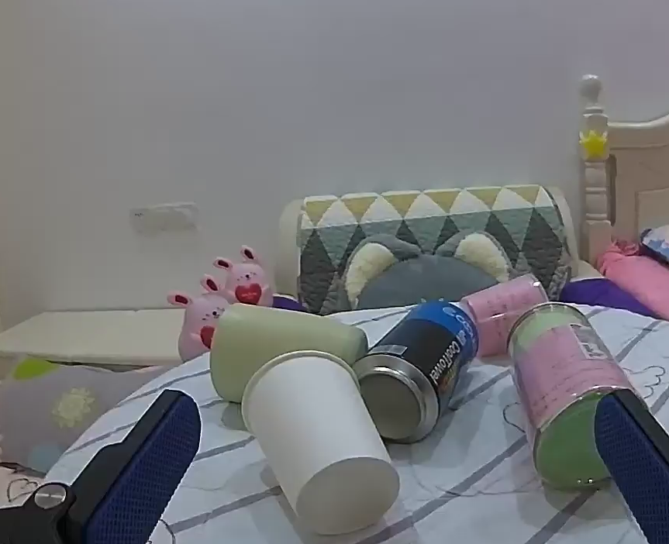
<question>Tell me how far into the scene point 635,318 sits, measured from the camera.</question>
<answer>The depth is 41.8 cm.</answer>
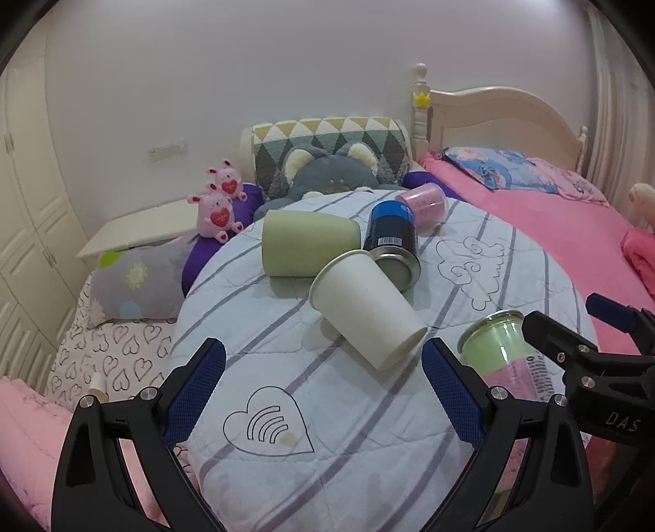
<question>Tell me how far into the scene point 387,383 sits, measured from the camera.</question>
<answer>The depth is 18.8 cm.</answer>
